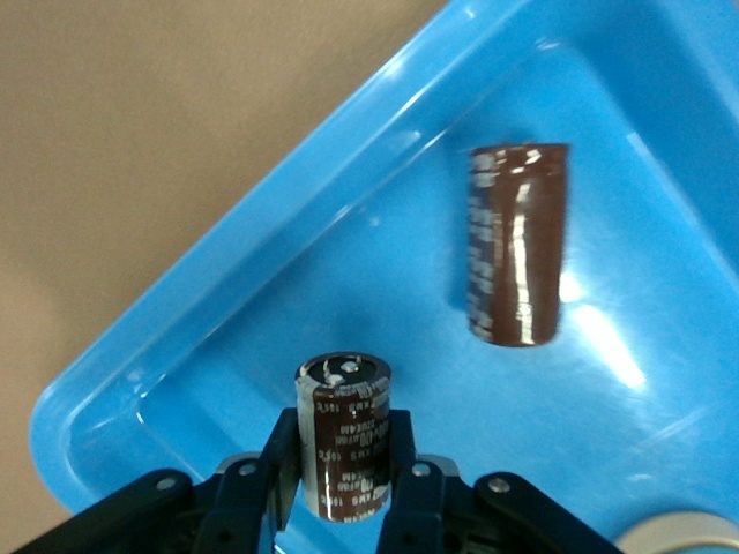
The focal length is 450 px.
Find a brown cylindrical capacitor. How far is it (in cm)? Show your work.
Location: (520, 181)
Edge pixels: (511, 345), (519, 146)
Size in the image = √((519 − 511)² + (345 − 146)²) = 199 px
Physical size ≈ 5.9 cm
Depth = focal length × physical size / size in the image = 450 × 5.9 / 199 = 13.3 cm
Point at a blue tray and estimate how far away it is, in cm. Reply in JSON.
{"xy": [342, 254], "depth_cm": 16.3}
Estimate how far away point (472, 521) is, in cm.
10.6
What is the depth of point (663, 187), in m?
0.15
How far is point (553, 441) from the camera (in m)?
0.18
